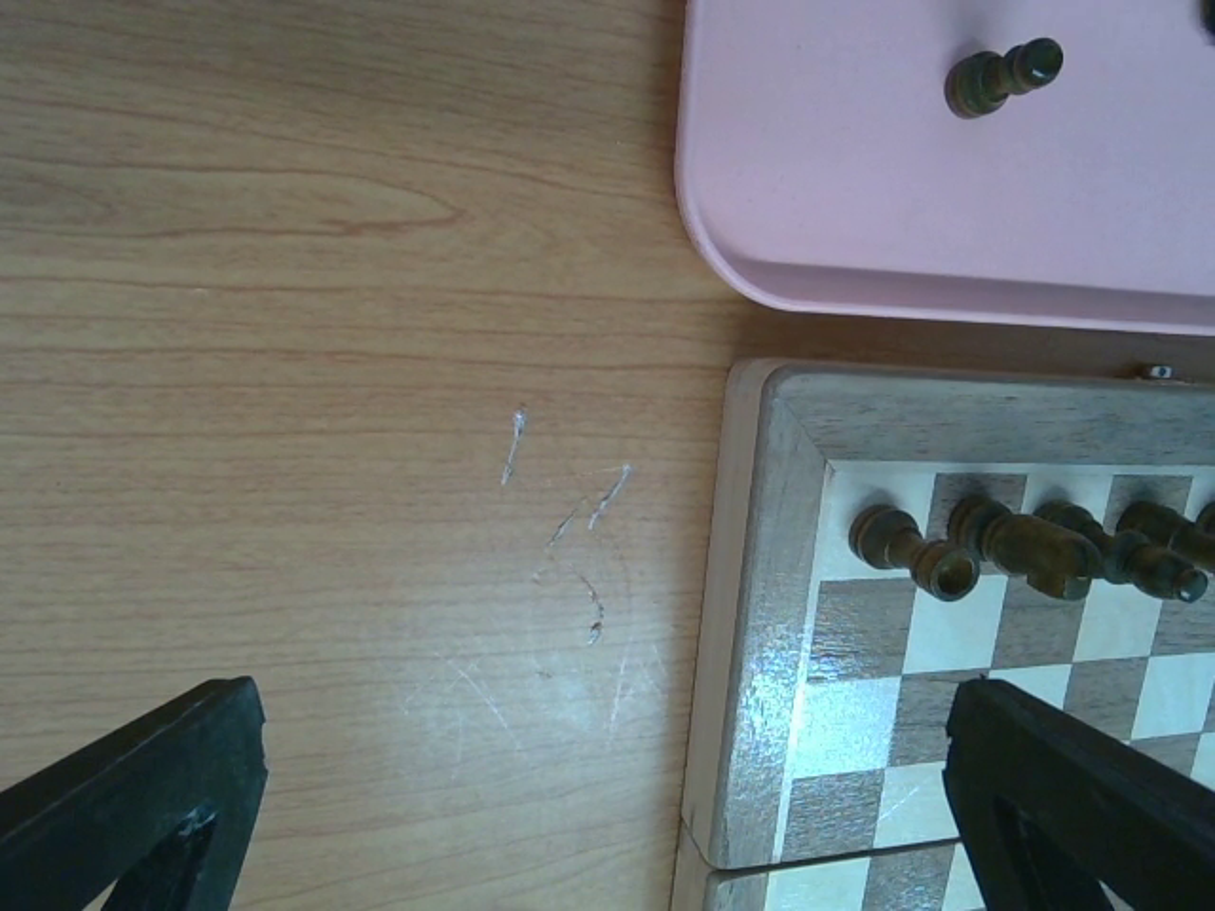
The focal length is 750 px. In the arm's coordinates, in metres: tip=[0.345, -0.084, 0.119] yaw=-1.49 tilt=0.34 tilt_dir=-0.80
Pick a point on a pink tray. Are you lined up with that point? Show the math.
Pink tray: pixel (838, 194)
Going straight down, the gripper lands at: (498, 506)
Gap right in the image ≈ 0.092 m
Gap up in the image ≈ 0.081 m
Image right, in the arm's axes = (cos(yaw), sin(yaw)) = (cos(-1.49), sin(-1.49)) = (0.081, -0.997)
Image up, in the arm's axes = (-sin(yaw), cos(yaw)) = (0.997, 0.081)
Move = gap right * image right + gap up * image up = 0.092 * (0.081, -0.997) + 0.081 * (0.997, 0.081) = (0.088, -0.085) m
Target = tip + move = (0.345, -0.084) + (0.088, -0.085) = (0.433, -0.169) m
Distance to move = sqrt(0.088^2 + (-0.085)^2) = 0.122 m
Lined up (within 0.02 m)? 0.122 >= 0.02, so no
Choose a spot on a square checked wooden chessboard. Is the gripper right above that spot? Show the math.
Square checked wooden chessboard: pixel (832, 665)
Going straight down, the gripper lands at: (498, 506)
Gap right in the image ≈ 0.087 m
Gap up in the image ≈ -0.045 m
Image right, in the arm's axes = (cos(yaw), sin(yaw)) = (cos(-1.49), sin(-1.49)) = (0.081, -0.997)
Image up, in the arm's axes = (-sin(yaw), cos(yaw)) = (0.997, 0.081)
Move = gap right * image right + gap up * image up = 0.087 * (0.081, -0.997) + (-0.045) * (0.997, 0.081) = (-0.038, -0.090) m
Target = tip + move = (0.345, -0.084) + (-0.038, -0.090) = (0.307, -0.174) m
Distance to move = sqrt((-0.038)^2 + (-0.090)^2) = 0.098 m
Lined up (within 0.02 m)? 0.098 >= 0.02, so no
